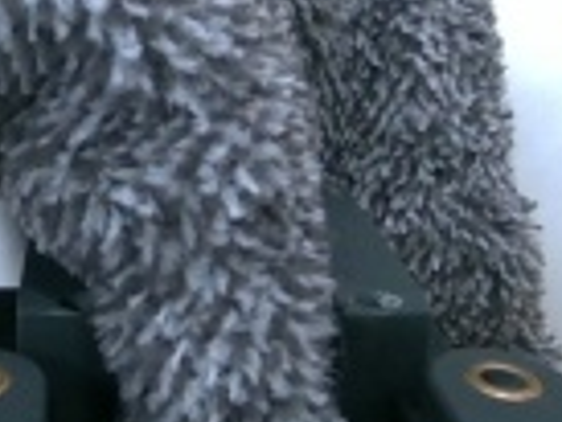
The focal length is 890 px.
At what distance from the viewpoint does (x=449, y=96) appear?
10.7 cm

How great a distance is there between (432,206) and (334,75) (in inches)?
0.75

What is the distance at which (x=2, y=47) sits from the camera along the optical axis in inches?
2.84

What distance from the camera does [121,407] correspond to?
0.076 metres

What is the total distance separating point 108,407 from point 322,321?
0.065 feet

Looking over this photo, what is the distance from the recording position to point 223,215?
0.074m

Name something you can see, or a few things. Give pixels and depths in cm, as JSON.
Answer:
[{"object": "grey cloth", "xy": [67, 6], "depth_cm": 7.2}]

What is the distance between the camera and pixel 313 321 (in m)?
0.077

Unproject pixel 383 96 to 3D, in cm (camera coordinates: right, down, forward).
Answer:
(1.1, -1.3, 10.7)

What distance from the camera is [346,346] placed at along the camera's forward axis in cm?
7.9

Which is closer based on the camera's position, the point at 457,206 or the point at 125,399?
the point at 125,399

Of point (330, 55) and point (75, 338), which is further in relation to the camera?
point (330, 55)

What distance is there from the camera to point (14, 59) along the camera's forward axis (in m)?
0.072

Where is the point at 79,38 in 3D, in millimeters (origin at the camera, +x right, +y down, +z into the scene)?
(-17, -14, 73)

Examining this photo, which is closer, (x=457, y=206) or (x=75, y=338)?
(x=75, y=338)

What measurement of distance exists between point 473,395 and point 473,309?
39mm

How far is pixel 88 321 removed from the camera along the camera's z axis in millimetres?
76
